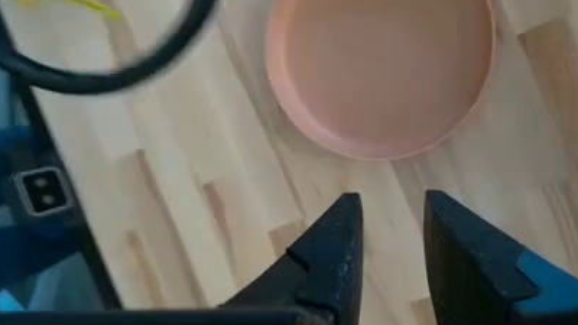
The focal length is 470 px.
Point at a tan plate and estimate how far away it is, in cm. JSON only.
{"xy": [380, 32], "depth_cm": 39.2}
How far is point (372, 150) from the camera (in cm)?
40.3
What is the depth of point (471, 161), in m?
0.384
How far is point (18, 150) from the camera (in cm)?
45.5
